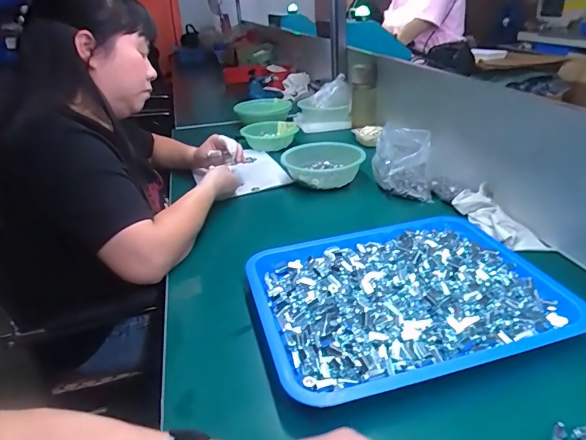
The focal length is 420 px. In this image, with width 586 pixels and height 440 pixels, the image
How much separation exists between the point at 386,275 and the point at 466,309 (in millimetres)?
107

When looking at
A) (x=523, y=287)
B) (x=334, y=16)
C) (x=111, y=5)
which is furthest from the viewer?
(x=334, y=16)

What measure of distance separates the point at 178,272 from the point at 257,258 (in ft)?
0.433

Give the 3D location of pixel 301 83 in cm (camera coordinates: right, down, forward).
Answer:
(3.6, -58.5, 181.6)

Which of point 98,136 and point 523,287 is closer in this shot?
point 523,287

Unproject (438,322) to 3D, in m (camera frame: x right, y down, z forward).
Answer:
(0.175, 0.123, 0.508)

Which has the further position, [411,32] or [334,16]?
[411,32]

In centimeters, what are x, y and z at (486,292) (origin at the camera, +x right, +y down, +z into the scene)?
(25.3, 9.5, 55.0)

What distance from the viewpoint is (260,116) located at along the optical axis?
4.336 feet

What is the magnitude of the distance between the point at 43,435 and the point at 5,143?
56.5cm

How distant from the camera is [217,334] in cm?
55.9

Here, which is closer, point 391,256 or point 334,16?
point 391,256

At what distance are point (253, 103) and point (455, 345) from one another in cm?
112.9

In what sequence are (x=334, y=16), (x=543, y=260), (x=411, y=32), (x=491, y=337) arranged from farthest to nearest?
(x=411, y=32)
(x=334, y=16)
(x=543, y=260)
(x=491, y=337)

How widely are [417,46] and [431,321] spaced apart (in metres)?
1.727

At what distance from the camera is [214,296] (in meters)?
0.640

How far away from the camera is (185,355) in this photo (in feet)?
1.744

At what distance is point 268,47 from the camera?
224.3cm

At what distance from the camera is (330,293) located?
0.549 metres

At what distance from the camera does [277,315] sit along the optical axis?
54.6cm

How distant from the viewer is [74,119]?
730 mm

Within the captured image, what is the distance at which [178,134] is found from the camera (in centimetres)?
142.4

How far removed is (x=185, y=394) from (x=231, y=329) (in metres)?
0.108
